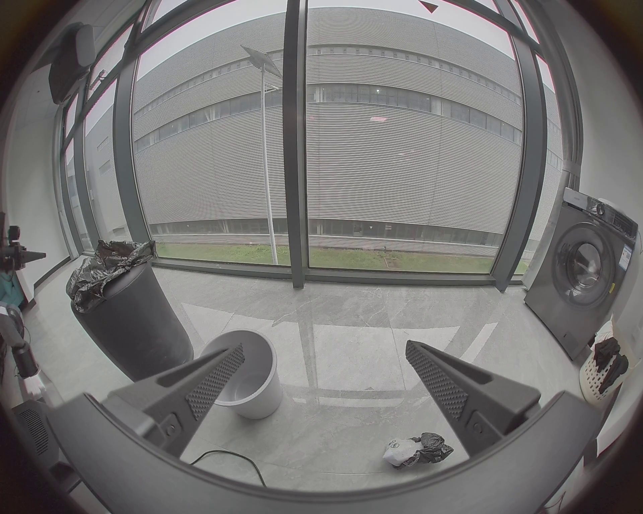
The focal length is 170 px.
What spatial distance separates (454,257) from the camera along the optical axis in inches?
39.18

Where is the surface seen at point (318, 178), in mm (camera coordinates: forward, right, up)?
(850, -11, 405)

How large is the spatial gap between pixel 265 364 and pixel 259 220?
2.631 feet

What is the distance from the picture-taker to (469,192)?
30.92 inches

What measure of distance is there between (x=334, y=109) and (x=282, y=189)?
0.492 metres

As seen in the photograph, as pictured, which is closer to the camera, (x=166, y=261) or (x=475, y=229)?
(x=475, y=229)

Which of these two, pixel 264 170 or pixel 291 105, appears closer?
pixel 291 105

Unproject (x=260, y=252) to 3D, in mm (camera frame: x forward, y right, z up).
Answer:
(1135, -410, 29)

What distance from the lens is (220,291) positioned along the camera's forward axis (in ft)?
3.241

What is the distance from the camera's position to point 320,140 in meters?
0.760

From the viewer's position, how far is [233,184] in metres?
0.908

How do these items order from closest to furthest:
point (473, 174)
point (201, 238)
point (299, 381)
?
point (299, 381), point (473, 174), point (201, 238)

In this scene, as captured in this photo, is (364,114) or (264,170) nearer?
(364,114)

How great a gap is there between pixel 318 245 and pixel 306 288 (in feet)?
0.887

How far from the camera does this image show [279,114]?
2.340 ft

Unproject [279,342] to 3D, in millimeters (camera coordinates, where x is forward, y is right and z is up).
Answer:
(696, -181, -370)

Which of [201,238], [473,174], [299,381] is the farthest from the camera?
[201,238]

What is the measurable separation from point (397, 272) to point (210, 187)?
1315 millimetres

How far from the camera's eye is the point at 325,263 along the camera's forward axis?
111.8 centimetres

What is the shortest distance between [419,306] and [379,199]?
0.619m

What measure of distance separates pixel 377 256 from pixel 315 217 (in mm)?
454

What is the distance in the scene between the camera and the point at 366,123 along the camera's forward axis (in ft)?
2.276

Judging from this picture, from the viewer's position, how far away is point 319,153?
2.591 ft
